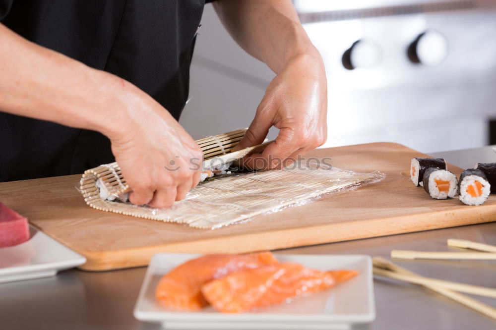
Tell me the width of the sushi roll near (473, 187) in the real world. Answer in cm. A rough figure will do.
3
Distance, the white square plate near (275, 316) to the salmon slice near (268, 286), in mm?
33
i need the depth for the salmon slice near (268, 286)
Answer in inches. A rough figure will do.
26
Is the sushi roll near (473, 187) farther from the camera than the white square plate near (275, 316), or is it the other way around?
sushi roll
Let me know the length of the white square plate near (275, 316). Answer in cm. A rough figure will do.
17
